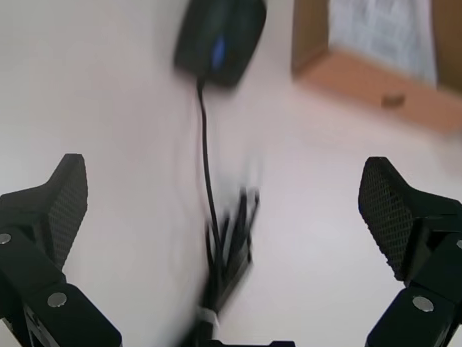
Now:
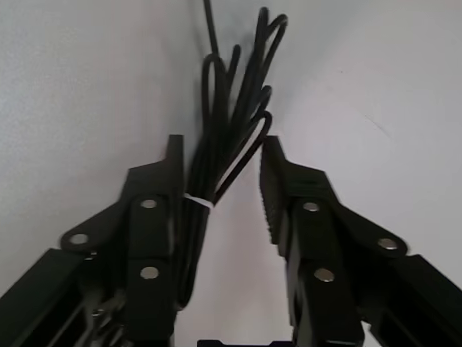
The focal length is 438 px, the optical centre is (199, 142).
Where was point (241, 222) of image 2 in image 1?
[239, 335]
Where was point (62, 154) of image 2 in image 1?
[123, 293]
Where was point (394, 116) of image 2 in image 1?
[338, 253]
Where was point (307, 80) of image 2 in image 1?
[278, 232]
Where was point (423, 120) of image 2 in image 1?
[359, 254]
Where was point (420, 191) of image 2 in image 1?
[360, 306]
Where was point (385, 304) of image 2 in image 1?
on the gripper
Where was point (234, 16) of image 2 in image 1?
[229, 192]
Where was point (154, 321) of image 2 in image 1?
on the gripper
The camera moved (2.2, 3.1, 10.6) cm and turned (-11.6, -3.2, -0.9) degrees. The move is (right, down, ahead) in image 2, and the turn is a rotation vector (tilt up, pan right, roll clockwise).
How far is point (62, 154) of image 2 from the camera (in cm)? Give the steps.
Match in image 1: (123, 293)
Lens distortion: small
Without the rotation = (123, 293) rotated by (11.6, 3.2, 0.9) degrees = (149, 197)
Disparity in x = 149 - 62 = 87 px
Pixels from centre = 149 - 199 = -50 px
Depth = (focal length * move right - pixels from centre * move ahead) / disparity = (438 * 2.2 - (-50) * 10.6) / 87 = (963.6 - (-530)) / 87 = 1493.6 / 87 = 17.2 cm
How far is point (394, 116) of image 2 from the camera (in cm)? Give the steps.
Match in image 1: (338, 253)
Lens distortion: small
Without the rotation = (338, 253) rotated by (11.6, 3.2, 0.9) degrees = (360, 166)
Disparity in y = 166 - 116 = 50 px
Pixels from centre = 166 - 142 = 24 px
Depth = (focal length * move down - pixels from centre * move ahead) / disparity = (438 * 3.1 - 24 * 10.6) / 50 = (1357.8 - 254.4) / 50 = 1103.4 / 50 = 22.1 cm
